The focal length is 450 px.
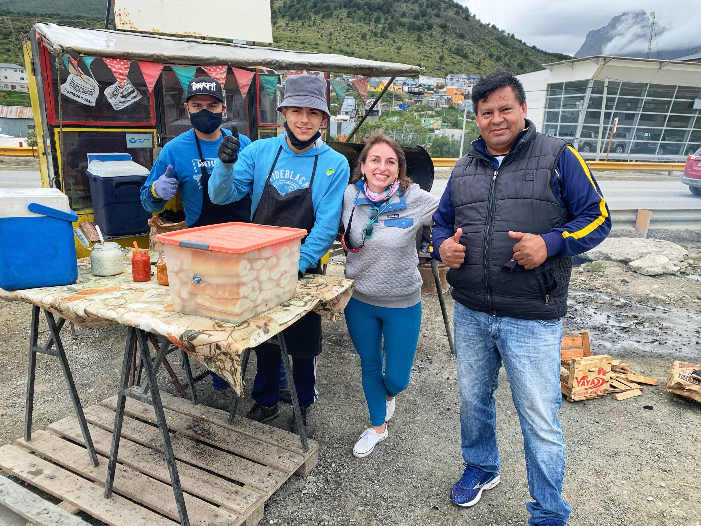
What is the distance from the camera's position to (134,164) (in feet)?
14.8

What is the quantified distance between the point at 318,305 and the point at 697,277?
662cm

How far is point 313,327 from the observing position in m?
2.62

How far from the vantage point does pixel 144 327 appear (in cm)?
176

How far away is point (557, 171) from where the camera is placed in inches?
73.2

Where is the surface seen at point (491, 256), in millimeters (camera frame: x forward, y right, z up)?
(1958, 615, 27)

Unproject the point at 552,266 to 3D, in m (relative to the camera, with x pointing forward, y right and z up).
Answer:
(1.91, 0.86, -0.02)

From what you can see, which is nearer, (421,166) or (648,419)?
(648,419)

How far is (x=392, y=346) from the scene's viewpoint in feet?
8.48

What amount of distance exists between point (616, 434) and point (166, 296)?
117 inches

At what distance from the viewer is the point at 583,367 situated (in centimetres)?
337

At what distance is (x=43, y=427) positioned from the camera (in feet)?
9.78

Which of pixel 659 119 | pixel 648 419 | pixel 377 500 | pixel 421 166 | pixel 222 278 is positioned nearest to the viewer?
pixel 222 278

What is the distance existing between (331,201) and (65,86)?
409cm

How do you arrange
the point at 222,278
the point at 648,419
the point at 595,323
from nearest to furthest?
the point at 222,278
the point at 648,419
the point at 595,323

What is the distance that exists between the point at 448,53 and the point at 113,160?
273 ft

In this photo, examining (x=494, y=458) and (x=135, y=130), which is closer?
(x=494, y=458)

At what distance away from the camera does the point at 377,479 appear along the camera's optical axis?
8.54 feet

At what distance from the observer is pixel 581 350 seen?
3.88m

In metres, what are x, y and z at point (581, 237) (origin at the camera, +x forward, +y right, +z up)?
(1.82, 0.93, 0.10)

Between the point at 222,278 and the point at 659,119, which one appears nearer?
the point at 222,278

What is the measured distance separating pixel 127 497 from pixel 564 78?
3160 centimetres

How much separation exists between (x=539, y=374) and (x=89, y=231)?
149 inches
